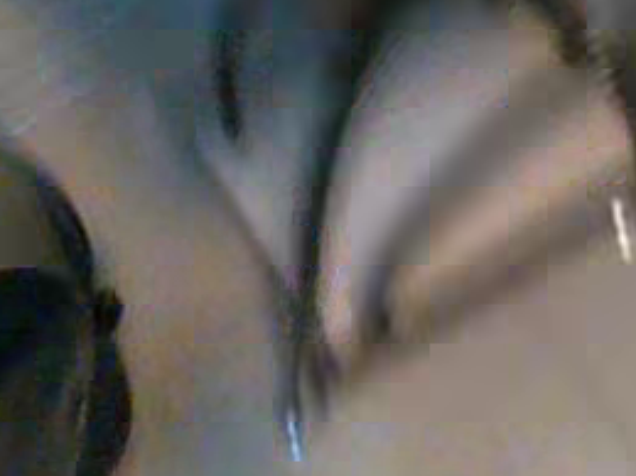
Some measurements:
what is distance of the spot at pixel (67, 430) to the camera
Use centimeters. 9.6 centimeters.
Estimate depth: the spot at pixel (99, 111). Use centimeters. 88.4 centimeters.
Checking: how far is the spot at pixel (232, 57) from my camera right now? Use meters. 0.758 meters.
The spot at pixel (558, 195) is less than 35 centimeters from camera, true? No.
